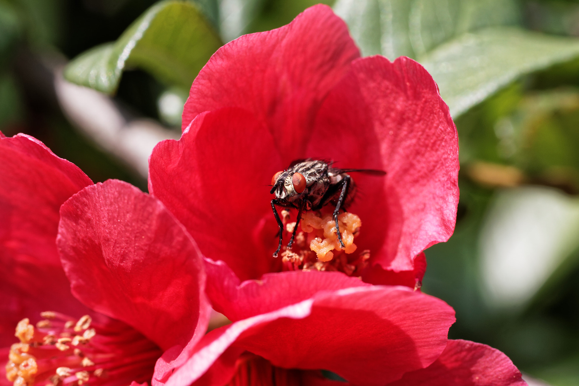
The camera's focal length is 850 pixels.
**How much jaw opening does the red petal seen at <399, 148> require?**
1.6cm

**I'm curious how long the red petal seen at <399, 148> is.**
2.4cm

**Estimate how far from the lens the fly seen at <312, 190> is.**
9.3cm

**Roughly how far is the red petal seen at <399, 148> from the fly seen at <312, 190> in the actual scene?**
1.1cm

